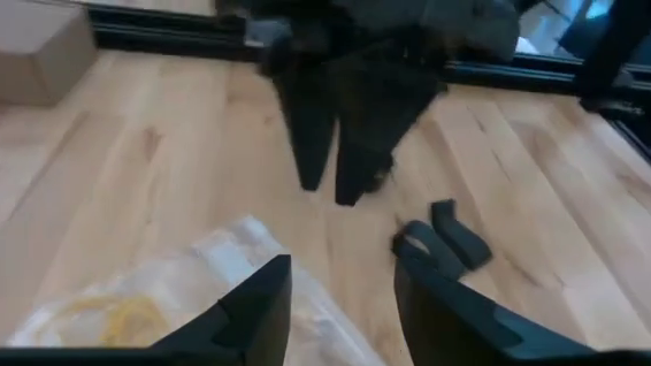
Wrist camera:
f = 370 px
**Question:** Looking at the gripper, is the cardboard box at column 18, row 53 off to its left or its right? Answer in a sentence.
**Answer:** Relative to the end effector, the cardboard box at column 18, row 53 falls on the left.

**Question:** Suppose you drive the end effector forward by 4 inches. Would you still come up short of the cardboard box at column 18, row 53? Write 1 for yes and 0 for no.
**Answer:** 1

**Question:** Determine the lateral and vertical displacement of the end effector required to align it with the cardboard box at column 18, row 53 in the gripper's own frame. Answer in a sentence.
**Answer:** To line the gripper up with the cardboard box at column 18, row 53 in its own frame, it should move 9.8 inches left and 2.9 inches up.

